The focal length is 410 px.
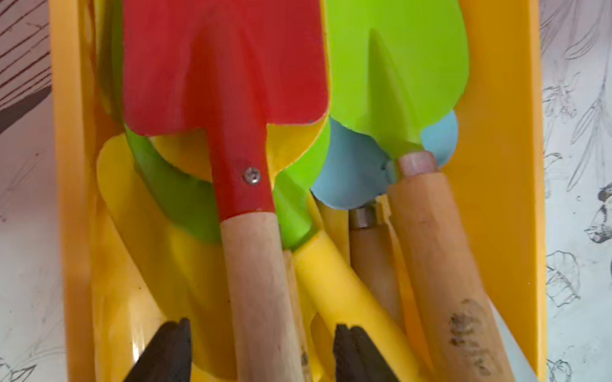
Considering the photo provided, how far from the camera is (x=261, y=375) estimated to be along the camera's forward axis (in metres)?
0.111

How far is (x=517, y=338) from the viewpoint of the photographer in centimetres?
18.0

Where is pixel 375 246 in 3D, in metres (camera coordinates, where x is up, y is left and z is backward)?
(-0.019, -0.027, -0.176)

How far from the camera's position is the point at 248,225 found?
0.375 feet

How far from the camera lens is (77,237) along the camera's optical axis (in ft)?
0.296

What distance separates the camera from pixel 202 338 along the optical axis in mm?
136

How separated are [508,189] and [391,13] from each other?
0.262 feet

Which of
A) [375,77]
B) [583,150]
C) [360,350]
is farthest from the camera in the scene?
[583,150]

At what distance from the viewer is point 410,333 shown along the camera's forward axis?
166 mm

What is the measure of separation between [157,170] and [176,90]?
1.00 inches

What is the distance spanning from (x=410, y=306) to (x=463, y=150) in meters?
0.065

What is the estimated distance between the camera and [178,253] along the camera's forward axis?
0.440 ft

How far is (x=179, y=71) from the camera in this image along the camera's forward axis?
12.0cm

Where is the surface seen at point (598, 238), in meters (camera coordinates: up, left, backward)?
(-0.026, -0.197, -0.313)

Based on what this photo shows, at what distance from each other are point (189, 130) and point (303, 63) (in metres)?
0.042

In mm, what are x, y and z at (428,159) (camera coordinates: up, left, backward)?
(12, -43, -152)

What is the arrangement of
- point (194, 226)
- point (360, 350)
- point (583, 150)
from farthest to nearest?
1. point (583, 150)
2. point (194, 226)
3. point (360, 350)

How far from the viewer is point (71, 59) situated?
3.33 inches

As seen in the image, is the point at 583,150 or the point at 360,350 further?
the point at 583,150

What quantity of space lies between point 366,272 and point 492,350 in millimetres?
52

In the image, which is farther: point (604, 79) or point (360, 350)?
point (604, 79)

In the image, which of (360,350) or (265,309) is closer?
(360,350)

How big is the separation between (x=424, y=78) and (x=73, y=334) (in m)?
0.143
